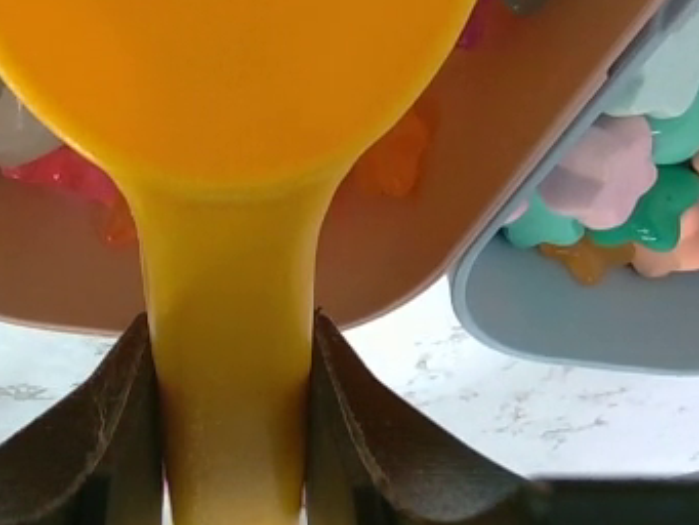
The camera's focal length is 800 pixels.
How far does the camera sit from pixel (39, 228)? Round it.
approximately 0.15 m
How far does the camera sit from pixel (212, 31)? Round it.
approximately 0.09 m
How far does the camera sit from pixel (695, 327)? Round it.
approximately 0.19 m
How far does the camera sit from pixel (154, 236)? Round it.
approximately 0.10 m
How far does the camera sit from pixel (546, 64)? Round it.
approximately 0.12 m
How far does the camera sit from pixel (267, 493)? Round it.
approximately 0.12 m
